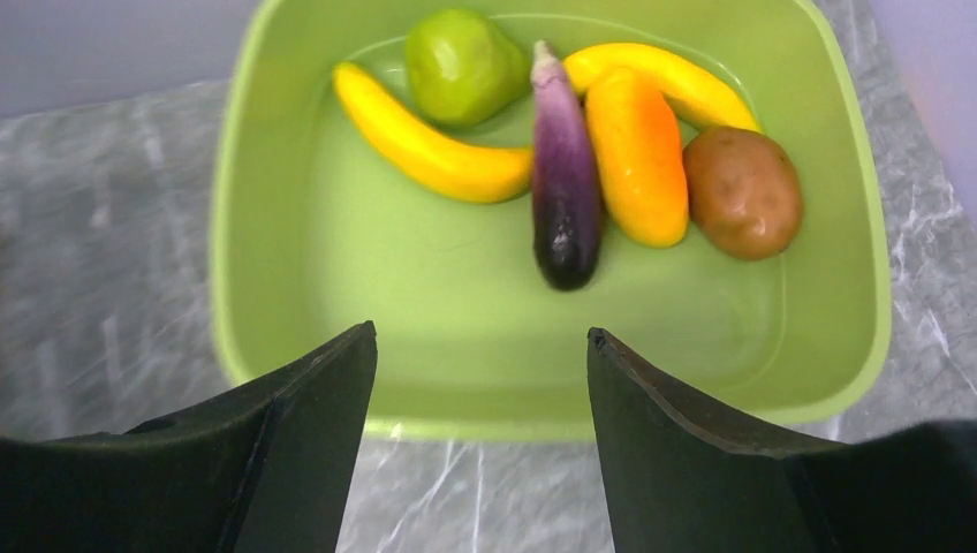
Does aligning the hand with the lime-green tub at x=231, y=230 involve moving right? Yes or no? No
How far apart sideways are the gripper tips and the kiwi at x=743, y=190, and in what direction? 15.3 cm right
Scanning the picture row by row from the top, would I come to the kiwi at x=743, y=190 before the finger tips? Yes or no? Yes
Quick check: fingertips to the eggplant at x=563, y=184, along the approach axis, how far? 15.4 cm
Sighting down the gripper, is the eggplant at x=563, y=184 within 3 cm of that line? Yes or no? No
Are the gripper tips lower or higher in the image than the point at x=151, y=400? Higher
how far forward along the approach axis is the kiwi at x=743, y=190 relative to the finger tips 15.0 cm
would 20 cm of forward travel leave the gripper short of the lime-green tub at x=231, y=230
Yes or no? No
